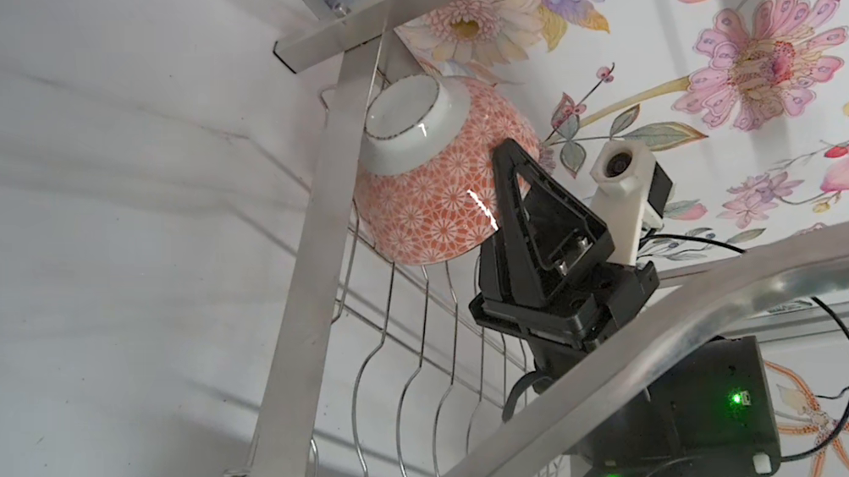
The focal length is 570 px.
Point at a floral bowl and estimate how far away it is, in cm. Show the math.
Pixel: (426, 194)
Edge pixels: (379, 253), (483, 84)
Span in the image = √((483 - 379)² + (253 - 84)²) = 198 px
True span ≈ 10.4 cm
Depth = focal length × true span / span in the image = 570 × 10.4 / 198 = 29.9 cm
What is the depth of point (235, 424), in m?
0.272
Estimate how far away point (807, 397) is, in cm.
82.5
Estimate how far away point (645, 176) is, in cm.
34.9
